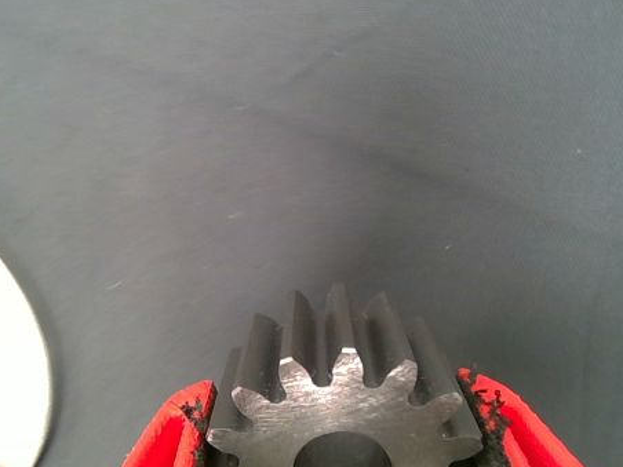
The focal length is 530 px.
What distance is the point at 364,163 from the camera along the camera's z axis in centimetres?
16.1

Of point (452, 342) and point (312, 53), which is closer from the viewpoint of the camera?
point (312, 53)

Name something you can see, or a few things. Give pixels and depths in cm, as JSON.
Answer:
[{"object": "smaller gear", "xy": [338, 464], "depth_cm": 8.3}]

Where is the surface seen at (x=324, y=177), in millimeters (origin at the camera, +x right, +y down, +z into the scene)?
(4, -17, 161)

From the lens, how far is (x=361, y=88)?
156 mm

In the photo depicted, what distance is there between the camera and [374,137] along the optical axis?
160 millimetres

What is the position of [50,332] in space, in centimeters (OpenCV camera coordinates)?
(-8.2, 3.1, 16.1)

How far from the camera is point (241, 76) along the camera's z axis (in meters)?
0.15

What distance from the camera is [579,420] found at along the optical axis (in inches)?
7.56

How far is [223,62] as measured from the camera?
15.0 cm

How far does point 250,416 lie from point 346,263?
97 mm

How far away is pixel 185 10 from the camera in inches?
5.72

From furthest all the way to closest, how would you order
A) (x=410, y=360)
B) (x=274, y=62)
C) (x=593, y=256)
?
(x=593, y=256)
(x=274, y=62)
(x=410, y=360)

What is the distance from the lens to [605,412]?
7.56 inches

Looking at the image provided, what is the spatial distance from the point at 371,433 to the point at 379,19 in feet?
0.39

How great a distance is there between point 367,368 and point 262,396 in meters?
0.02

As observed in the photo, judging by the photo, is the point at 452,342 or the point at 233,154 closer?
the point at 233,154

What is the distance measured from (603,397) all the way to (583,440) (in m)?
0.02
